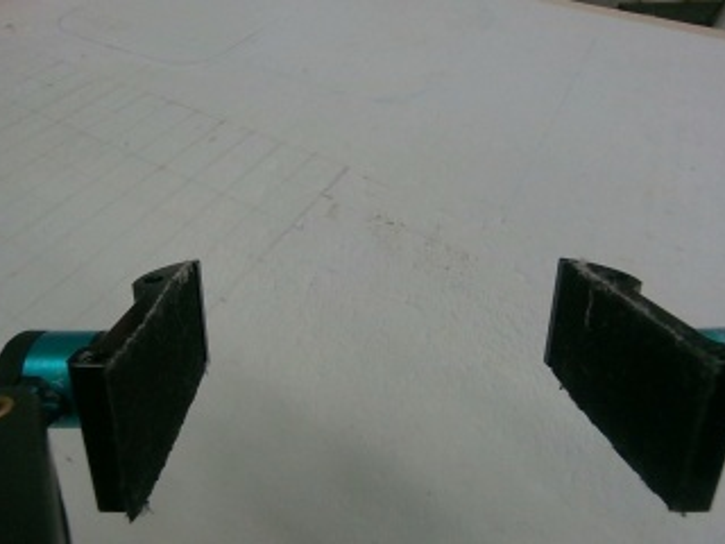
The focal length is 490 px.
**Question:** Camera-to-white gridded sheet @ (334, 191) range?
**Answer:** 0.228 m

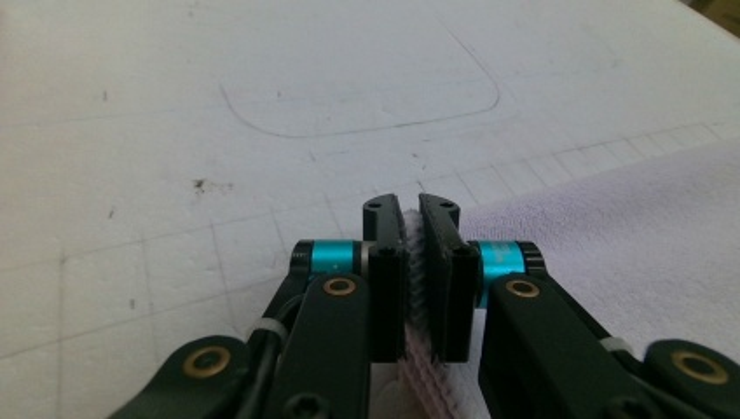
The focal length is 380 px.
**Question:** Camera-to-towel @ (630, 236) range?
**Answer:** 0.161 m

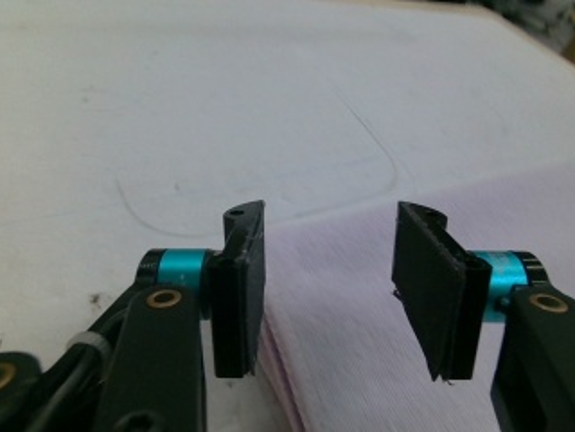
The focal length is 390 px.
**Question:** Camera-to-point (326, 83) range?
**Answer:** 0.262 m

